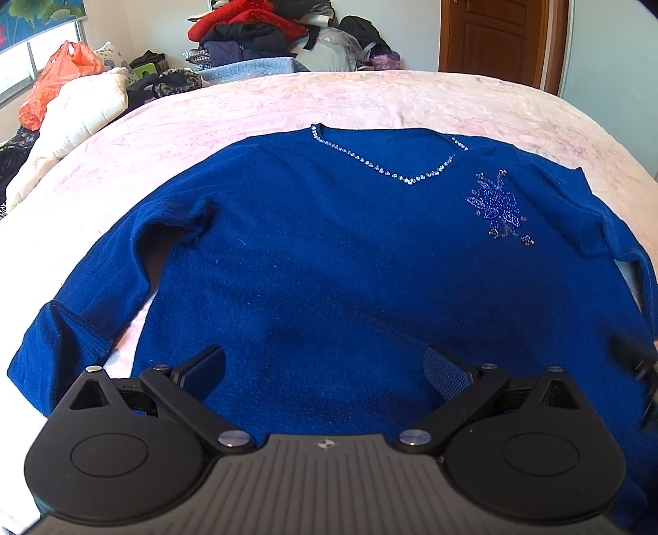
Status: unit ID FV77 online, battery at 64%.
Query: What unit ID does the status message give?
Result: The unit ID is FV77.
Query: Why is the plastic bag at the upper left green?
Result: The plastic bag at the upper left is actually orange-red, not green.
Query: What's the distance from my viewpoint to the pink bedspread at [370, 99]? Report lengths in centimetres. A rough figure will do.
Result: 47 centimetres
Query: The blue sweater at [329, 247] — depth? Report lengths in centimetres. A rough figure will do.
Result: 23 centimetres
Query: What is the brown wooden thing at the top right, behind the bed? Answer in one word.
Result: Door
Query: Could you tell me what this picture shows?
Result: A blue long-sleeved top with sparkly trim is spread out on a pale pink bed in front of a black gripper, with piles of clothes and a door in the background.
